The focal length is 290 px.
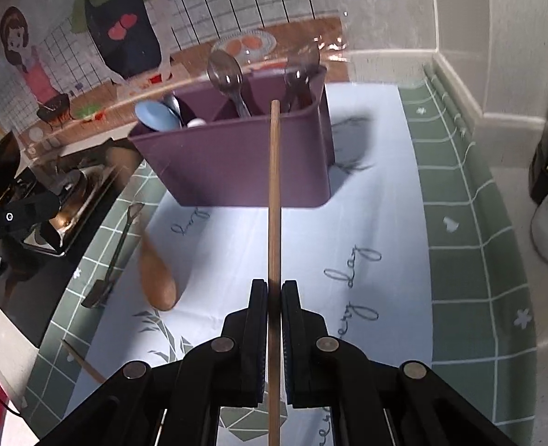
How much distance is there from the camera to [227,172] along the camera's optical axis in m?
0.254

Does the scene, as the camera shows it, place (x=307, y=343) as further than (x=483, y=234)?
No

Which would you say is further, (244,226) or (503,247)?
(244,226)

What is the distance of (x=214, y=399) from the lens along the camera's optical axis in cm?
6.3

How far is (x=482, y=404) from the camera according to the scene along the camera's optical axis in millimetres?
119

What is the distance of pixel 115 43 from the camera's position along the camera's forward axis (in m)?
0.425

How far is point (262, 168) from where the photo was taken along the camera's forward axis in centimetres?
24.2

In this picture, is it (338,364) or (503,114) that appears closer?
(338,364)

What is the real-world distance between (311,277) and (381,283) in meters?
0.056

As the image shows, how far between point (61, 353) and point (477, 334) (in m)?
0.391

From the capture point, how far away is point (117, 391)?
0.183ft

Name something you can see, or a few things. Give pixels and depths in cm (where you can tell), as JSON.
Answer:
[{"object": "purple utensil caddy", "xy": [239, 160], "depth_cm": 23.8}, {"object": "bamboo chopstick", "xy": [274, 188]}]

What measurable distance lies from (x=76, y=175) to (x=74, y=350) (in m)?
0.312

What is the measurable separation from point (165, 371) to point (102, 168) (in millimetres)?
489

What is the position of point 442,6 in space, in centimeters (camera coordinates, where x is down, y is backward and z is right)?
(-29.0, -24.9, 22.9)

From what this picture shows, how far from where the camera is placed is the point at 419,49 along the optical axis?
33.7 cm

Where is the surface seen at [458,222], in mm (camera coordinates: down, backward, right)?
(1, -213, 162)

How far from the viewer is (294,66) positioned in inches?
8.73
